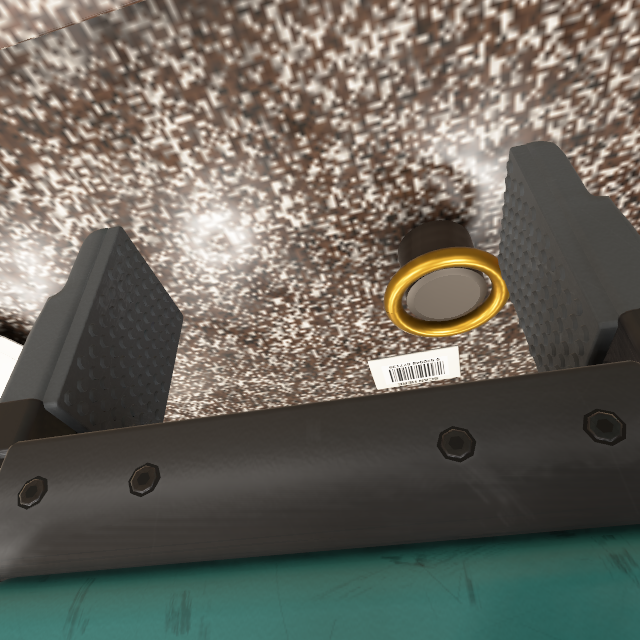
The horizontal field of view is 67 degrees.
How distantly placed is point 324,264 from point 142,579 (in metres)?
0.416

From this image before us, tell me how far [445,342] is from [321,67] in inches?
13.71

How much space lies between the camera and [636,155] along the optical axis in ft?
1.256

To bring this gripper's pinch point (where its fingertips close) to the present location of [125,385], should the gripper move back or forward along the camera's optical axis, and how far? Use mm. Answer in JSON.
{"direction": "back", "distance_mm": 18}

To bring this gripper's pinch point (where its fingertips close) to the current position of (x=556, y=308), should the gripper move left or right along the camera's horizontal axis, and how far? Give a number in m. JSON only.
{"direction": "right", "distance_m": 0.046}

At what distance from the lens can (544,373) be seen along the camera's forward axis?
0.214 feet

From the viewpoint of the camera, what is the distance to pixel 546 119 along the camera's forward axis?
357 mm

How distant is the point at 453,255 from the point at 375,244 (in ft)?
0.313

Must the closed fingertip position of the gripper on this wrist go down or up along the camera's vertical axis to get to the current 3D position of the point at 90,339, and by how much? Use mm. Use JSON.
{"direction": "down", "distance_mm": 24}

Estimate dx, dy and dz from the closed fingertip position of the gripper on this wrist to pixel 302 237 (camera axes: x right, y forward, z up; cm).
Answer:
(-1.6, 31.0, 5.5)

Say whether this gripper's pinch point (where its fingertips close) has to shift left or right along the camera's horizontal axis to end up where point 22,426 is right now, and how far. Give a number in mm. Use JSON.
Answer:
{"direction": "left", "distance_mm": 53}

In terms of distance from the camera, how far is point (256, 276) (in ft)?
1.565

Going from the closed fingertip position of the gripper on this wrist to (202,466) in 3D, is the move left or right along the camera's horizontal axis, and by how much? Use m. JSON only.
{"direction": "left", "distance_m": 0.016}

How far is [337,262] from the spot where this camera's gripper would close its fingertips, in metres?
0.338

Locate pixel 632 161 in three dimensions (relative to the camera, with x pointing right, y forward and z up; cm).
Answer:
(25.1, 38.7, 12.7)

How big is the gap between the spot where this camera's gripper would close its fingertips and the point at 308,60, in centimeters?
24.5

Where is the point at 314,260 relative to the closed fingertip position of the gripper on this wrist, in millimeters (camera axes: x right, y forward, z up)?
(-5, 332, 37)

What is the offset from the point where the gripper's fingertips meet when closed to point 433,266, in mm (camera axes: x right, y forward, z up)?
(88, 245, 21)

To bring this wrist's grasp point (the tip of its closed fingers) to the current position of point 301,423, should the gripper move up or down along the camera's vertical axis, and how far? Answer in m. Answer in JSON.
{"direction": "down", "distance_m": 0.035}

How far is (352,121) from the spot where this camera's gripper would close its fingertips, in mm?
259
